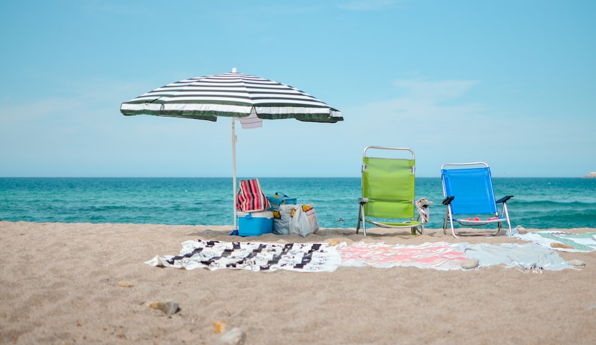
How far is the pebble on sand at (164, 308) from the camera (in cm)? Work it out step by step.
Edges: (148, 306), (179, 306)
Physical size ≈ 19.9 cm
Size in the image = 179 − 148 = 31 px
Focal length ≈ 450 px
Distance from the camera = focal length × physical size / size in the image = 450 × 19.9 / 31 = 288.9 cm
